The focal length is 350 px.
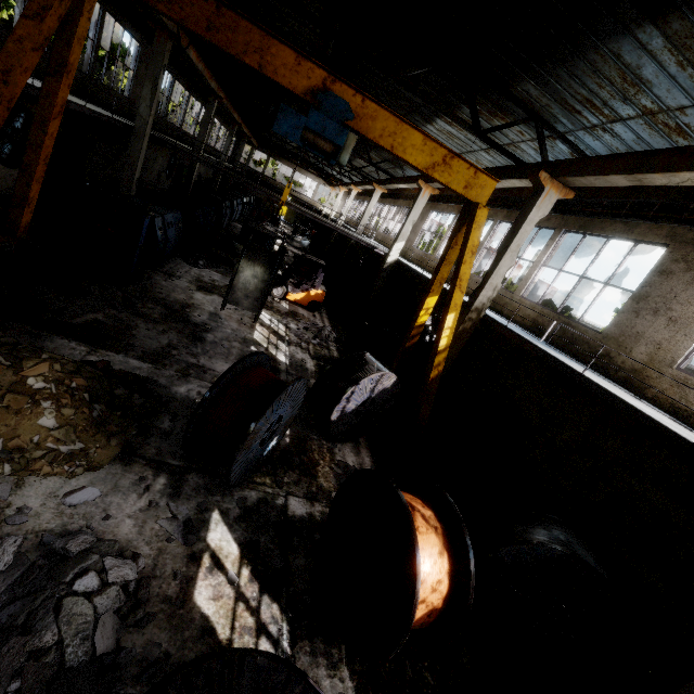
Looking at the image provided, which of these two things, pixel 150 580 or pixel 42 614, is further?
pixel 150 580

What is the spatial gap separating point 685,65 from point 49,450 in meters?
12.2

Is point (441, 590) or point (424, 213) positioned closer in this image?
point (441, 590)

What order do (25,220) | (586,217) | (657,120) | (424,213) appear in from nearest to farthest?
(657,120) < (25,220) < (586,217) < (424,213)

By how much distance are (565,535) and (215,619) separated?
16.3ft

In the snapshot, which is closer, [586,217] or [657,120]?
[657,120]

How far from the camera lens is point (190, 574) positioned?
14.3 ft

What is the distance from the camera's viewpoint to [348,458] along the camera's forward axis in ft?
26.1

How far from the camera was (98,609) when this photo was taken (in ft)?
11.4

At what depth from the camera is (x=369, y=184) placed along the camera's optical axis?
94.5 ft

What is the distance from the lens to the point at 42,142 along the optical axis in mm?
7531

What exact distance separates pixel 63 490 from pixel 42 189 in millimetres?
15829

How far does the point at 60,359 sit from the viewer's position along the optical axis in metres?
5.73

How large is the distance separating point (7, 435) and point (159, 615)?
10.5ft

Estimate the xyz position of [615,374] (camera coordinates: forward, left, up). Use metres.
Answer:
(8.78, -6.79, -0.70)

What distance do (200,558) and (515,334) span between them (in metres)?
8.22

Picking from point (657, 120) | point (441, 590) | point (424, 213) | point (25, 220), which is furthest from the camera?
point (424, 213)

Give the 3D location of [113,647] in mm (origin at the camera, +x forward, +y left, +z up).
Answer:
(3410, 2297, -2957)

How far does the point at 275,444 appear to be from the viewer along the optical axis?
660cm

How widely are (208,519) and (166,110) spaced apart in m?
27.9

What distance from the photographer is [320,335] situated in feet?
46.1

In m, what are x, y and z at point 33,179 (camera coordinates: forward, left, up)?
(7.90, 7.15, 3.82)

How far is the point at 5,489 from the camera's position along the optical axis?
4.25 meters
